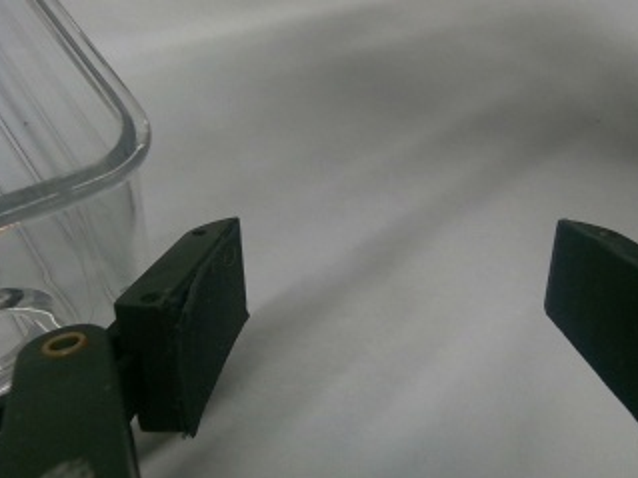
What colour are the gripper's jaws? Black or very dark green
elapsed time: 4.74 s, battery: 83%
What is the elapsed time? The elapsed time is 4.74 s.
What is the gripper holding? The gripper isn't holding anything between its jaws.
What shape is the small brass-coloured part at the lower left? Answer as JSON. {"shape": "ring"}
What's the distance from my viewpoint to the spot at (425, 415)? 12.8 centimeters.
